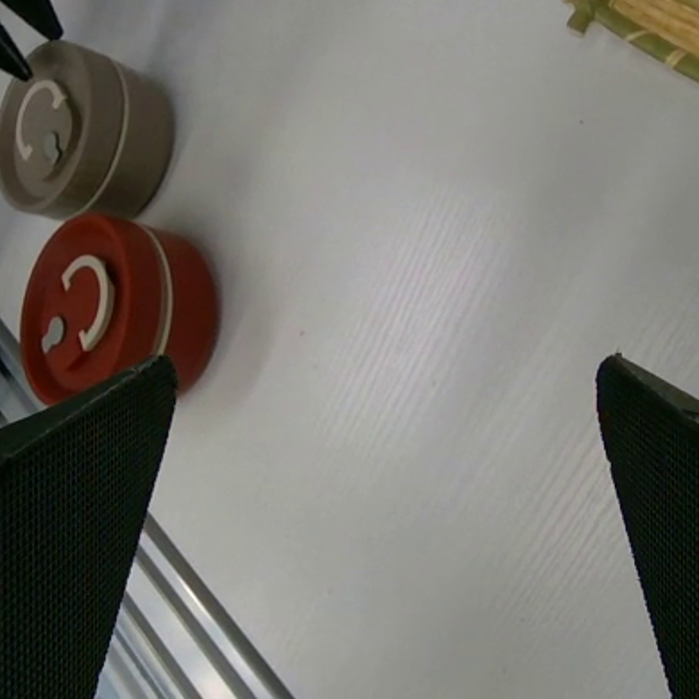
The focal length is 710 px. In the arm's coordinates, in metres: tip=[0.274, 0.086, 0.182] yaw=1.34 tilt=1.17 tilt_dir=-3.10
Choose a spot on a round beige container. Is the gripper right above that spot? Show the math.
Round beige container: pixel (85, 133)
Going straight down, the gripper lands at: (606, 398)
Error right in the image ≈ -0.293 m
Error up in the image ≈ 0.164 m
Image right, in the arm's axes = (cos(yaw), sin(yaw)) = (cos(1.34), sin(1.34)) = (0.229, 0.973)
Image up, in the arm's axes = (-sin(yaw), cos(yaw)) = (-0.973, 0.229)
Move = error right · image right + error up · image up = -0.293 · (0.229, 0.973) + 0.164 · (-0.973, 0.229) = (-0.227, -0.248) m
New position = tip + move = (0.274, 0.086) + (-0.227, -0.248) = (0.047, -0.162) m
Length of the move = √((-0.227)² + (-0.248)²) = 0.336 m
Lined up (within 0.02 m)? 0.336 ≥ 0.02, so no
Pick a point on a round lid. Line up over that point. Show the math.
Round lid: pixel (94, 300)
Going straight down, the gripper lands at: (606, 398)
Error right in the image ≈ -0.267 m
Error up in the image ≈ 0.057 m
Image right, in the arm's axes = (cos(yaw), sin(yaw)) = (cos(1.34), sin(1.34)) = (0.229, 0.973)
Image up, in the arm's axes = (-sin(yaw), cos(yaw)) = (-0.973, 0.229)
Move = error right · image right + error up · image up = -0.267 · (0.229, 0.973) + 0.057 · (-0.973, 0.229) = (-0.117, -0.247) m
New position = tip + move = (0.274, 0.086) + (-0.117, -0.247) = (0.157, -0.161) m
Length of the move = √((-0.117)² + (-0.247)²) = 0.273 m
Lined up before the move (within 0.02 m)? 0.273 ≥ 0.02, so no
